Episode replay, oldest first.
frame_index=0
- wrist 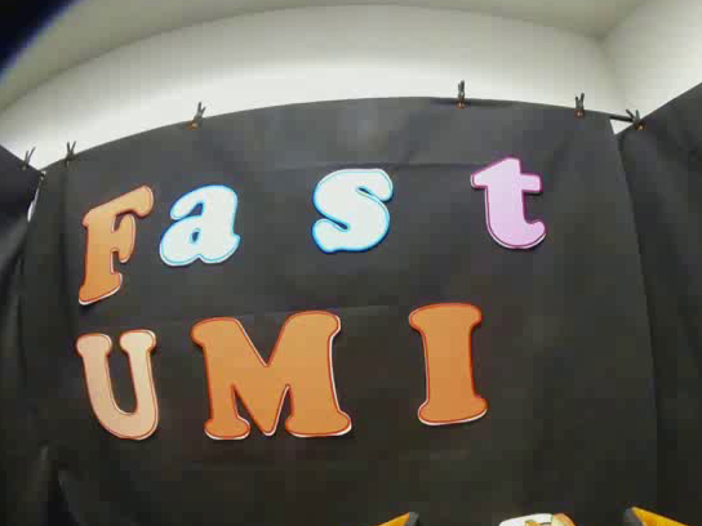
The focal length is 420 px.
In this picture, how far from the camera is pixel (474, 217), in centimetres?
About 98.8 cm
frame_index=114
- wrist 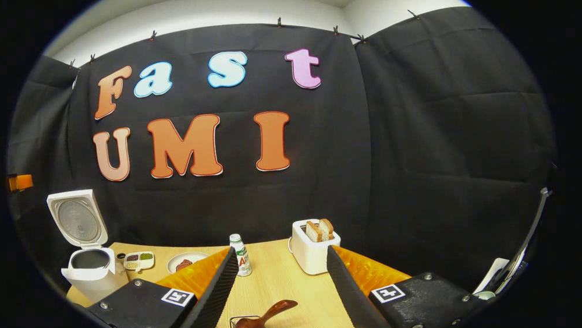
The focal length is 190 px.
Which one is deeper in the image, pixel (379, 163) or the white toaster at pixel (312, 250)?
Pixel (379, 163)
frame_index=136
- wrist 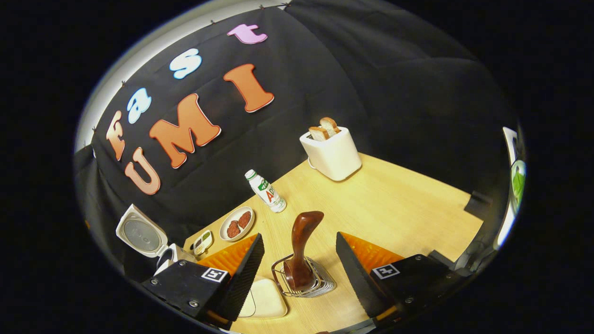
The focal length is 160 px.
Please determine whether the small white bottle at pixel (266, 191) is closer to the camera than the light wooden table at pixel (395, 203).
No
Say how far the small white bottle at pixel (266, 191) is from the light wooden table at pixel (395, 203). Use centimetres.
About 37.6 cm
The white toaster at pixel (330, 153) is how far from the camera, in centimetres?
About 41.5 cm
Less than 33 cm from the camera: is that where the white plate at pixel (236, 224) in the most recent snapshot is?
No
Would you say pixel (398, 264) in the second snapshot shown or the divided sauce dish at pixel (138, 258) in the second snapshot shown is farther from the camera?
Pixel (398, 264) in the second snapshot shown
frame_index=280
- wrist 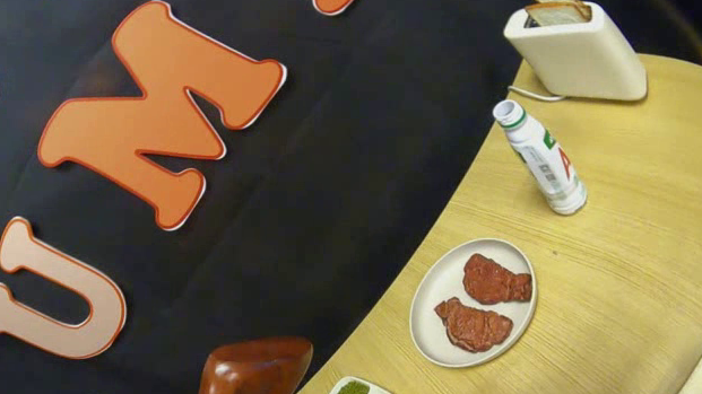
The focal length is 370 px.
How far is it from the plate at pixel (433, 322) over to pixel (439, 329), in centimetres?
About 2.1 cm
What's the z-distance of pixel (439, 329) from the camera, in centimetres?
About 50.4 cm
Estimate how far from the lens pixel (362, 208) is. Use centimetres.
About 70.7 cm
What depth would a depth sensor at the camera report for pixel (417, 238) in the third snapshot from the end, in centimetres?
About 64.4 cm
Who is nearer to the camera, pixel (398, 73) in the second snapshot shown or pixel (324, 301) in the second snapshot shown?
Pixel (324, 301) in the second snapshot shown
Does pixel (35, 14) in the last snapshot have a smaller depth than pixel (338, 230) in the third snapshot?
No
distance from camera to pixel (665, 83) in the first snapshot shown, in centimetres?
About 124.7 cm
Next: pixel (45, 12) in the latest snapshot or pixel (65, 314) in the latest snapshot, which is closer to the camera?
Pixel (45, 12) in the latest snapshot
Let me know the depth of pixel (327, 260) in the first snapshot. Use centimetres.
About 97.4 cm
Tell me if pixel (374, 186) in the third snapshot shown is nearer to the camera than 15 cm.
No
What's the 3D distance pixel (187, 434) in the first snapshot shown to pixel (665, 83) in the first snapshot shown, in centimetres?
About 219.7 cm
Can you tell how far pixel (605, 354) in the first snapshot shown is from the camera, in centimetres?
About 85.3 cm
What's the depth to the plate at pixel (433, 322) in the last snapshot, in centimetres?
About 52.3 cm
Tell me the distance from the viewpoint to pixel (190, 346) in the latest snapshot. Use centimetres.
About 62.1 cm
